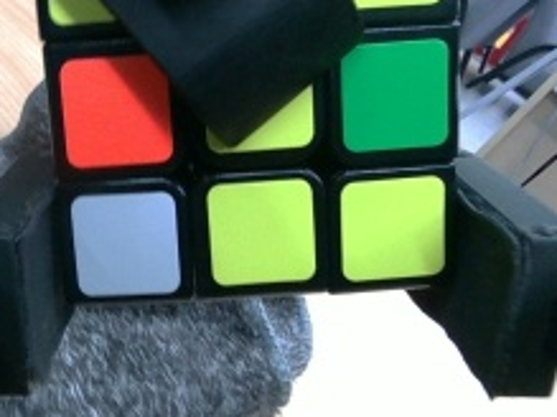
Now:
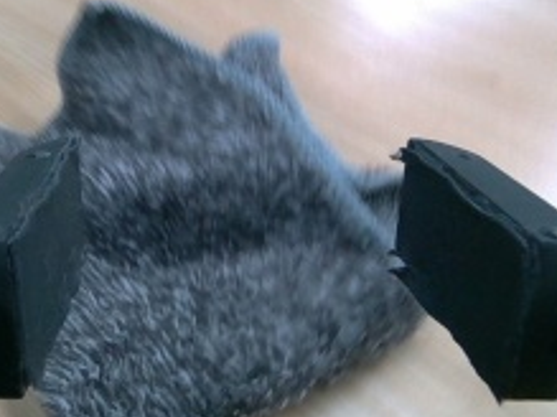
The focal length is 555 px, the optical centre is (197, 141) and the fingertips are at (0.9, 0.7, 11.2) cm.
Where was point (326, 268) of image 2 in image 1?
[220, 347]
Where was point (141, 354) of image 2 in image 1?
[56, 385]
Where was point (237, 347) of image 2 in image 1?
[141, 397]
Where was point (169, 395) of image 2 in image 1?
out of view
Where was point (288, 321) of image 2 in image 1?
[186, 384]
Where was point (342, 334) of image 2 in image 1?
[224, 405]
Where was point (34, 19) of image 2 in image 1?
out of view
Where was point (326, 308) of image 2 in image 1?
[216, 381]
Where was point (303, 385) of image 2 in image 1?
out of view
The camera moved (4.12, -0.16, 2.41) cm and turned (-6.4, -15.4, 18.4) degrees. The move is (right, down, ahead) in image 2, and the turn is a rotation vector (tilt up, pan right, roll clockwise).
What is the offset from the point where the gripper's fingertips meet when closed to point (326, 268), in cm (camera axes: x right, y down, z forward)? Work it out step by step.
Match in image 1: (220, 347)
Lens distortion: small
With the camera's turn undone = (220, 347) rotated by (6.4, 15.4, -18.4) degrees = (427, 248)
Disparity in x = 427 - 326 = 101 px
Pixels from centre = 427 - 197 = 230 px
Depth = (focal length * move right - pixels from centre * move ahead) / disparity = (555 * 4.12 - 230 * 2.41) / 101 = (2286.6 - 554.3) / 101 = 1732.3 / 101 = 17.2 cm
Right of the camera = (x - centre x) * depth / focal length = (326 - 197) * 17.2 / 555 = 4.0 cm
Down from the camera = (y - centre y) * depth / focal length = (268 - 141) * 17.2 / 555 = 3.9 cm
Offset = (right, down, depth) - fingertips = (4.0, 3.9, 17.2) - (0.9, 0.7, 11.2) = (3.1, 3.2, 6.0) cm
If I closed now, would that point be between the fingertips? no
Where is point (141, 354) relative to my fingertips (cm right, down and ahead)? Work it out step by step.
Match in image 1: (56, 385)
Lens distortion: small
With the camera's turn undone = (56, 385) rotated by (6.4, 15.4, -18.4) degrees = (278, 319)
Disparity in x = 278 - 141 = 137 px
Pixels from centre = 278 - 197 = 81 px
Depth = (focal length * move right - pixels from centre * move ahead) / disparity = (555 * 4.12 - 81 * 2.41) / 137 = (2286.6 - 195.21) / 137 = 2091.39 / 137 = 15.3 cm
Right of the camera = (x - centre x) * depth / focal length = (141 - 197) * 15.3 / 555 = -1.5 cm
Down from the camera = (y - centre y) * depth / focal length = (354 - 141) * 15.3 / 555 = 5.9 cm
Offset = (right, down, depth) - fingertips = (-1.5, 5.9, 15.3) - (0.9, 0.7, 11.2) = (-2.4, 5.2, 4.1) cm
If I closed now, would that point be between the fingertips? no
